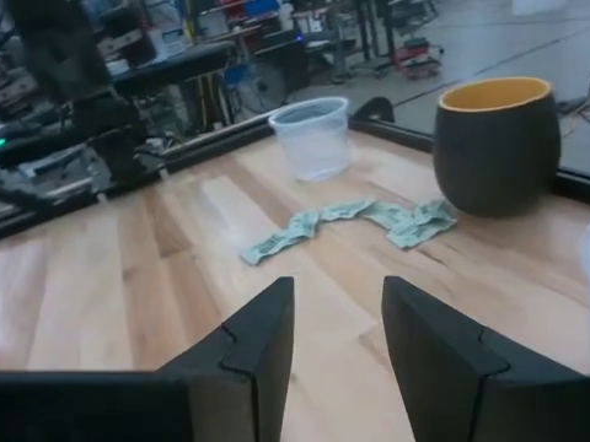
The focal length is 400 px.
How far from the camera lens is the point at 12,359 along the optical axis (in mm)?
358

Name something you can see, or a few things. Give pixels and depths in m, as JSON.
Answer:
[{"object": "sachets", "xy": [338, 211], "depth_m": 0.439}]

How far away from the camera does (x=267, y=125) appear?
29.86 inches

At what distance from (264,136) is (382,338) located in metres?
0.55

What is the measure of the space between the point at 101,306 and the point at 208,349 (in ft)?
1.24

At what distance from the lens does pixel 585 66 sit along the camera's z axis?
117.32 inches

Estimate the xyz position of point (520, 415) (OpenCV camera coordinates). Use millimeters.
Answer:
(29, 25, 50)

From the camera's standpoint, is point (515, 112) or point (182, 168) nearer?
point (515, 112)

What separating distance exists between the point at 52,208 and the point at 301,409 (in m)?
0.58

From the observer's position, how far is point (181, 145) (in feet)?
2.48

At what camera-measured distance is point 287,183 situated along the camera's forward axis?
54.5 cm

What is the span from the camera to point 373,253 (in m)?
0.36

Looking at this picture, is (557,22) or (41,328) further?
(557,22)

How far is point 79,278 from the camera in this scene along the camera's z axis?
45.5 cm

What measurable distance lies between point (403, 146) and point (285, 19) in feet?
13.03

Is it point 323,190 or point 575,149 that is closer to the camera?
point 323,190

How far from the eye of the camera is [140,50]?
18.26 inches

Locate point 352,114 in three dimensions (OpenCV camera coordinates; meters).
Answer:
(0.097, -0.179, 0.674)
